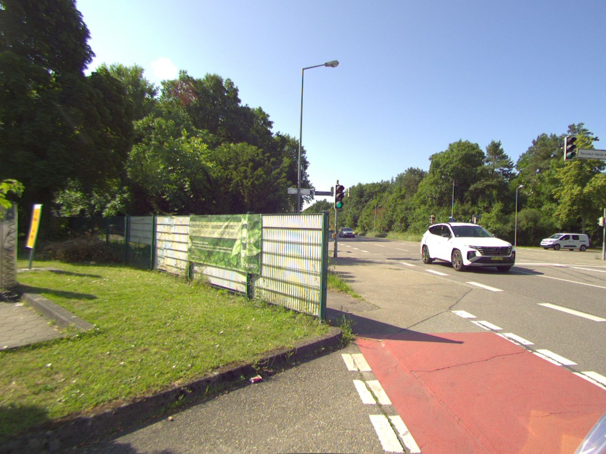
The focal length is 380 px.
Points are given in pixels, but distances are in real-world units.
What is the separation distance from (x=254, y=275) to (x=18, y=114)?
11502mm

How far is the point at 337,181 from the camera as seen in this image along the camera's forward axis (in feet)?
60.1

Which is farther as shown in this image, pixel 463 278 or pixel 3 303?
pixel 463 278

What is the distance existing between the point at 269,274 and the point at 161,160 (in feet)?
38.7

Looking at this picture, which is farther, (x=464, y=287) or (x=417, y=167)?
(x=417, y=167)

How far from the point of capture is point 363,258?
16.9 m

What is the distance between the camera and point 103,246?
40.5 feet

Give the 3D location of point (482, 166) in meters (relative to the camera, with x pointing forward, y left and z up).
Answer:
(54.93, -26.78, 8.70)

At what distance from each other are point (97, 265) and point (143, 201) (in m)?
9.07

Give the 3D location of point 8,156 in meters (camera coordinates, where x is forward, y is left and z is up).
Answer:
(13.01, 9.84, 2.28)

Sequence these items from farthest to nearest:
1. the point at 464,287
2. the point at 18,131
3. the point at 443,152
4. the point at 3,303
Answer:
the point at 443,152 > the point at 18,131 > the point at 464,287 > the point at 3,303

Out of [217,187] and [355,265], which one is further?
[217,187]

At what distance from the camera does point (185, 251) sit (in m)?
8.99

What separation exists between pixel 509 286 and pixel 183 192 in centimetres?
1226

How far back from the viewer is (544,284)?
9155 mm

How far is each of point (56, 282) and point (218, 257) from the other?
9.66 ft

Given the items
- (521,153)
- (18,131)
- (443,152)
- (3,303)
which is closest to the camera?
(3,303)

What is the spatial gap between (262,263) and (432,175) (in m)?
63.8

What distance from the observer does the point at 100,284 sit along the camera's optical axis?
7311 mm

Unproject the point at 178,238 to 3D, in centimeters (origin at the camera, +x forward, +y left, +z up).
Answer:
(932, 303, -28)

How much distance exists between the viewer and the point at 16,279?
6.74 metres

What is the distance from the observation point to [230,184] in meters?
15.1

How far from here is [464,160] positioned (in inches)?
2510
